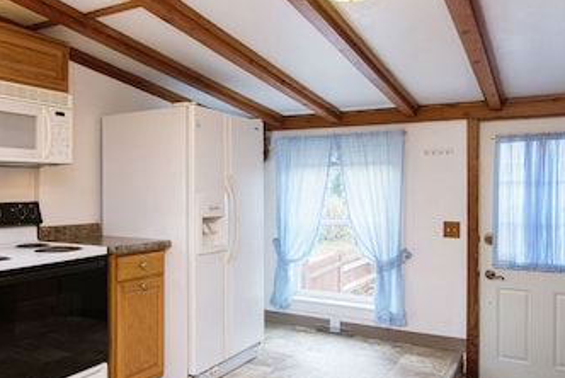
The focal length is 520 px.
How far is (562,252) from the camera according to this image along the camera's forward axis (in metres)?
4.07

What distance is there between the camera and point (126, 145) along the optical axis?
3.38 metres

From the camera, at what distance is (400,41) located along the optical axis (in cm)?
304

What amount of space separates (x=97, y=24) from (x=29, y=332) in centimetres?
171

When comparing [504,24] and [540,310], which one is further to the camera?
[540,310]

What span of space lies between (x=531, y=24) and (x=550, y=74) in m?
0.93

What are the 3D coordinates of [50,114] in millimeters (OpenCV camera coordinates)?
(-1298, -413, 2762)

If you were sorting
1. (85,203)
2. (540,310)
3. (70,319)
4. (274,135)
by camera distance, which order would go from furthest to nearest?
(274,135) > (540,310) > (85,203) > (70,319)

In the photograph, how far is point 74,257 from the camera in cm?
250

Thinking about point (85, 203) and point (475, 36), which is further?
point (85, 203)

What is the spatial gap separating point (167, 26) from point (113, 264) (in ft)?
4.52

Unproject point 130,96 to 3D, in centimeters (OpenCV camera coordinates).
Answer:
(-115, -70, 379)

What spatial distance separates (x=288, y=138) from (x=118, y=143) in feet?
6.21

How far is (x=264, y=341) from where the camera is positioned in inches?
172

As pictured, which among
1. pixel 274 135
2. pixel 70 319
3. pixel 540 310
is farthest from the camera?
pixel 274 135

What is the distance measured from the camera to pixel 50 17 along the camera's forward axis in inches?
104

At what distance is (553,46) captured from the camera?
3.10 meters

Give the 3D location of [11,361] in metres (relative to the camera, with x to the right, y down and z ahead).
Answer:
(-1.22, 0.77, 2.19)

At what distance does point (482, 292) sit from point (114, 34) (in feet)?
11.0

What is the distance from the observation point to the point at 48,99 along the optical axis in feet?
9.04

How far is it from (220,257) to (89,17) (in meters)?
1.69

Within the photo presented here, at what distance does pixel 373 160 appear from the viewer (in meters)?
4.59
